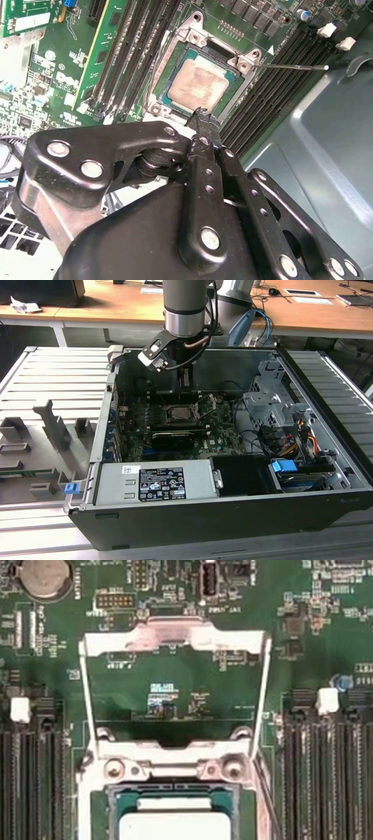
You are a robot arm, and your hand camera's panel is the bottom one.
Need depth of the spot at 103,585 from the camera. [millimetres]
About 223 millimetres.
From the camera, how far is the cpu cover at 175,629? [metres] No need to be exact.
About 0.22 metres.
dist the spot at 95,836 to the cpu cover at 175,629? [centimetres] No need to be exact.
About 9 centimetres.
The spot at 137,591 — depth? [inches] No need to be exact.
About 9 inches.
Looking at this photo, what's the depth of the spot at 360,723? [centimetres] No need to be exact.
About 22 centimetres.
